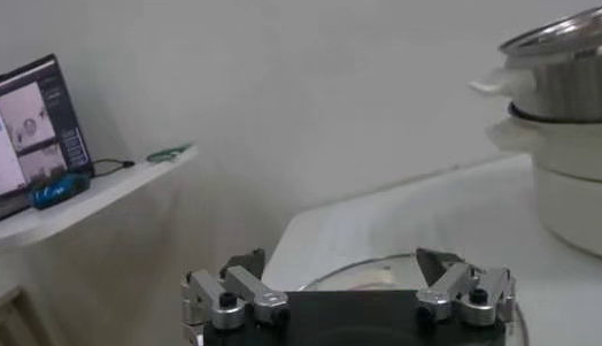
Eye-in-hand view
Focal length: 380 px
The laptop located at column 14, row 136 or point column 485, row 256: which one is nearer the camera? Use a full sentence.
In this photo, of the laptop located at column 14, row 136 and point column 485, row 256, the one closer to the camera is point column 485, row 256.
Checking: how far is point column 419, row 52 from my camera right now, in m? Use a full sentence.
The photo places point column 419, row 52 at a depth of 0.664 m.
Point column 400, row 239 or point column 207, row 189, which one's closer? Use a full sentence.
Of point column 207, row 189 and point column 400, row 239, nearest the camera position is point column 400, row 239.
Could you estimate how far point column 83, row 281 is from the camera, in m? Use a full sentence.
Point column 83, row 281 is at a depth of 1.007 m.
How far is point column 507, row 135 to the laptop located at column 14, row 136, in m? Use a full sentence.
A straight line from point column 507, row 135 to the laptop located at column 14, row 136 would be 0.897 m long.
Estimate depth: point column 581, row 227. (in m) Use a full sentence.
Point column 581, row 227 is at a depth of 0.354 m.
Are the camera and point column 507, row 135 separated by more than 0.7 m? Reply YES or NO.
NO.
